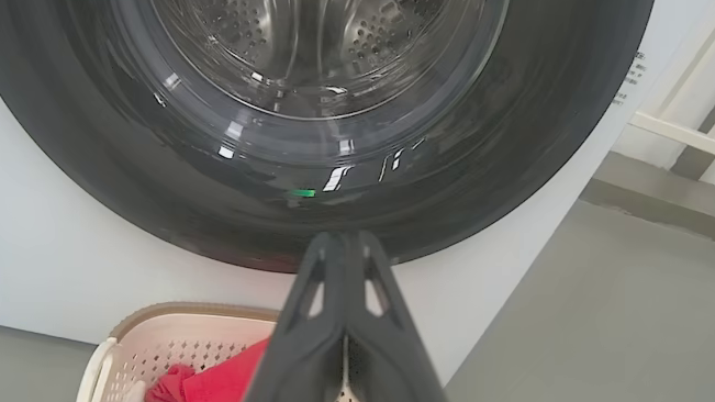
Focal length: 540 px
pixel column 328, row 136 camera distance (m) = 0.497
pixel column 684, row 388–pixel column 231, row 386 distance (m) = 0.853
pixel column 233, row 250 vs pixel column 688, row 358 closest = pixel column 233, row 250
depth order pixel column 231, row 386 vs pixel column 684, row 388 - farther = pixel column 684, row 388
